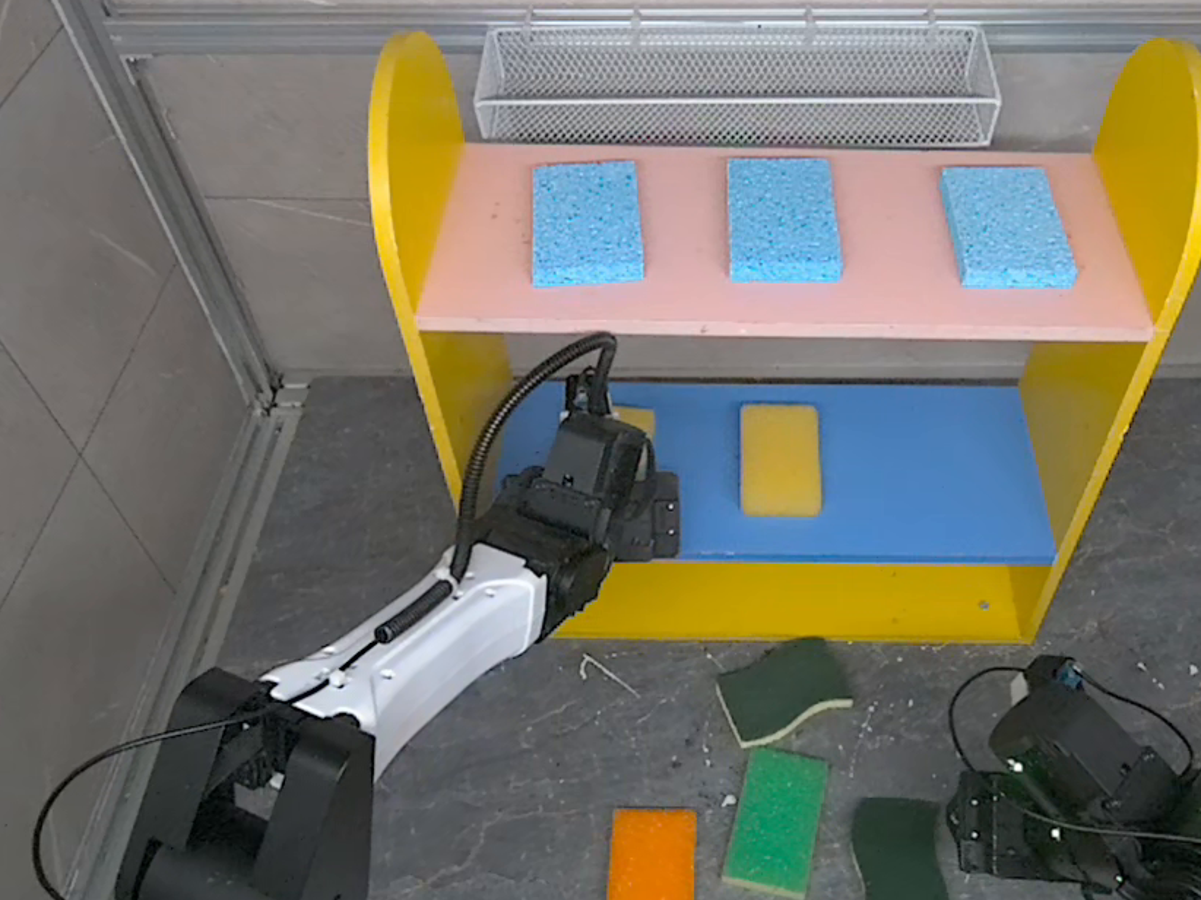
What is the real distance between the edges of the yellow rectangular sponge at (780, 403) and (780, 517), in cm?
11.2
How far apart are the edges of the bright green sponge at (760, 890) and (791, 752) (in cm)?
11.5
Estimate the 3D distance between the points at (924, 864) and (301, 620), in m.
0.619
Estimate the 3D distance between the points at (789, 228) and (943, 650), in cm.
46.1
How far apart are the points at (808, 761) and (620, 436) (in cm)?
36.9
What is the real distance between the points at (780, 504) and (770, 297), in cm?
25.1
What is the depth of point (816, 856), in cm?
87.6
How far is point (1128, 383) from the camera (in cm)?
73.6
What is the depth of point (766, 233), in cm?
73.4
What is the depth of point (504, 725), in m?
0.958
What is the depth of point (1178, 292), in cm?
67.7
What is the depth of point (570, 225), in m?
0.740
